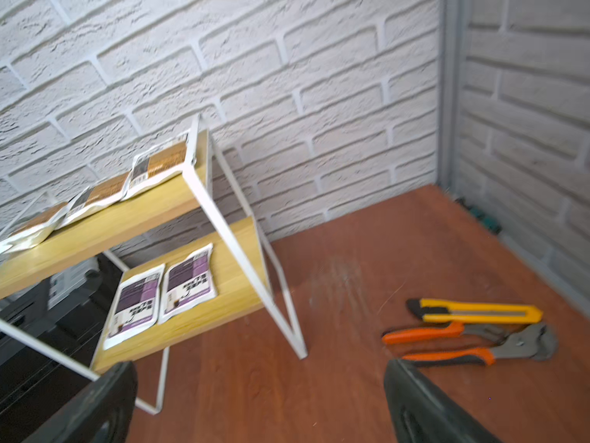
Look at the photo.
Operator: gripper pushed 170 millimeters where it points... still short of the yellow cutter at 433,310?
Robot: yes
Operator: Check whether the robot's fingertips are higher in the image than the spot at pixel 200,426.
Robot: yes
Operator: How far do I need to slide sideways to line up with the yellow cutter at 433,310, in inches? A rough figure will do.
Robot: 11 inches right
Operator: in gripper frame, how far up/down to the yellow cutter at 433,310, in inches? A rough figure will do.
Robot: 8 inches down
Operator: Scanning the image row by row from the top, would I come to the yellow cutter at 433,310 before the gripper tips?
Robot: yes
